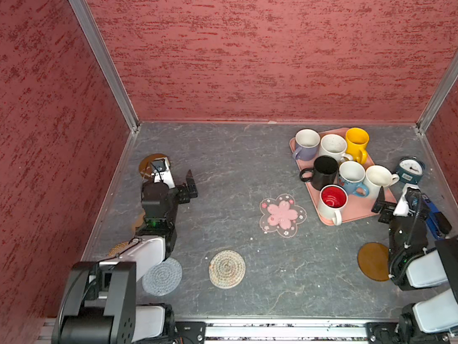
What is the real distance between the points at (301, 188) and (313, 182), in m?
0.048
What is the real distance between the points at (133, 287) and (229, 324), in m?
0.419
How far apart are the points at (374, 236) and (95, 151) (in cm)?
94.4
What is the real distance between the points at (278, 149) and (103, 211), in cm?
65.6
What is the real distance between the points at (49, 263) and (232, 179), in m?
0.566
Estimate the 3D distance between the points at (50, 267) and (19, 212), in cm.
20.0
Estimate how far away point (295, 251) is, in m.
0.909
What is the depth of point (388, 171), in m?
0.966
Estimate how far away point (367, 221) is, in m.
0.971
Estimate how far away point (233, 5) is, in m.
0.893
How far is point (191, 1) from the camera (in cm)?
88.4
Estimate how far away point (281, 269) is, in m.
0.873
